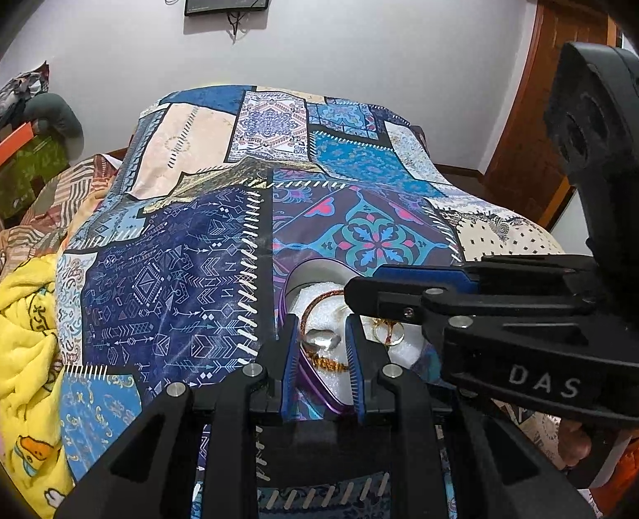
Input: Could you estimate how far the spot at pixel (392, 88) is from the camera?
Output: 124.6 centimetres
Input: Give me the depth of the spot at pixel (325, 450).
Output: 11.2 centimetres
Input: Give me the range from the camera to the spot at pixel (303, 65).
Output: 105.6 centimetres
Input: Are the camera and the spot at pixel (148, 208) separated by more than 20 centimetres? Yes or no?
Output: Yes
